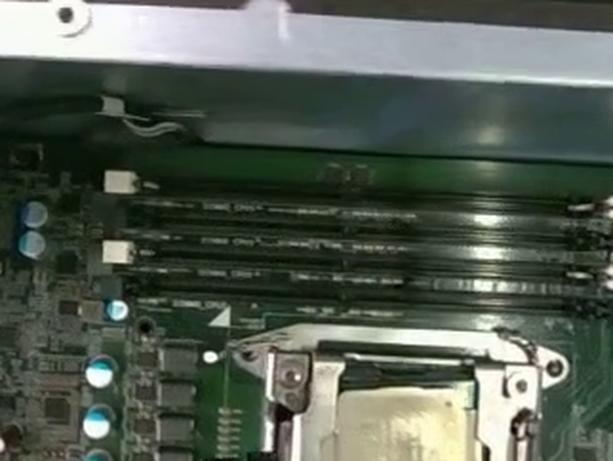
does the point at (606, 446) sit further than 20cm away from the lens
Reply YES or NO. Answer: YES
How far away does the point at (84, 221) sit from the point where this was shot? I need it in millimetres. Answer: It's about 226mm away.
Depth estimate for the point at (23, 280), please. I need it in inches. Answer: The point at (23, 280) sits about 8.8in away.
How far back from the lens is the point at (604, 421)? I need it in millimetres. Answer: About 250mm.
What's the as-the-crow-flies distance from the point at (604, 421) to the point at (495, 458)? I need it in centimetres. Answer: About 3.8cm.
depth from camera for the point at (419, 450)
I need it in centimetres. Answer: That's 23.2cm.
